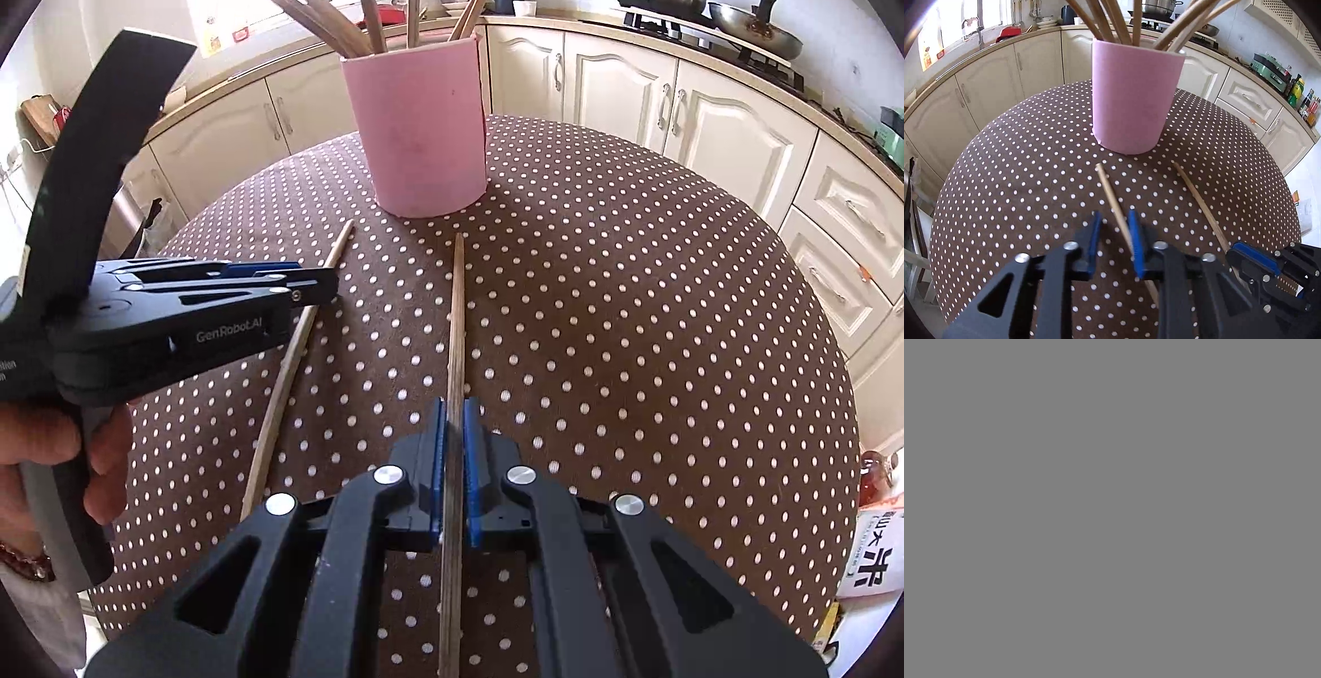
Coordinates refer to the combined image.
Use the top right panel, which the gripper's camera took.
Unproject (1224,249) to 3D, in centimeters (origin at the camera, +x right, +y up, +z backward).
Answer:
(11.7, -7.9, -12.6)

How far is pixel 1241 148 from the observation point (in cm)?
22.1

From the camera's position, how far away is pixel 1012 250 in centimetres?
11.3

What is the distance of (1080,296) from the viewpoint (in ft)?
0.329

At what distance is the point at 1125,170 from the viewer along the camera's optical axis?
173 millimetres

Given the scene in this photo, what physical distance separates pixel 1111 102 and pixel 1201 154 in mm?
146

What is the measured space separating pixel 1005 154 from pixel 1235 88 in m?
1.069

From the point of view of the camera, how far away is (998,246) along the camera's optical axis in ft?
0.367

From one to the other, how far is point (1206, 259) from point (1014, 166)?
0.660ft

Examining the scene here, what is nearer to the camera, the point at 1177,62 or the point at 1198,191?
the point at 1177,62

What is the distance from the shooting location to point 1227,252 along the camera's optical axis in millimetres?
113

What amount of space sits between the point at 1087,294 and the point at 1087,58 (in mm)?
1395

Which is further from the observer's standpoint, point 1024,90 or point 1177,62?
point 1024,90

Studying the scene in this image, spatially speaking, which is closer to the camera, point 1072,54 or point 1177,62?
point 1177,62

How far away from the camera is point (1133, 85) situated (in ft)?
0.370

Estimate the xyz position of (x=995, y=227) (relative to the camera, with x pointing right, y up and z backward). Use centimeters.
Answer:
(-11.9, -5.3, -12.2)

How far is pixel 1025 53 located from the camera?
797mm
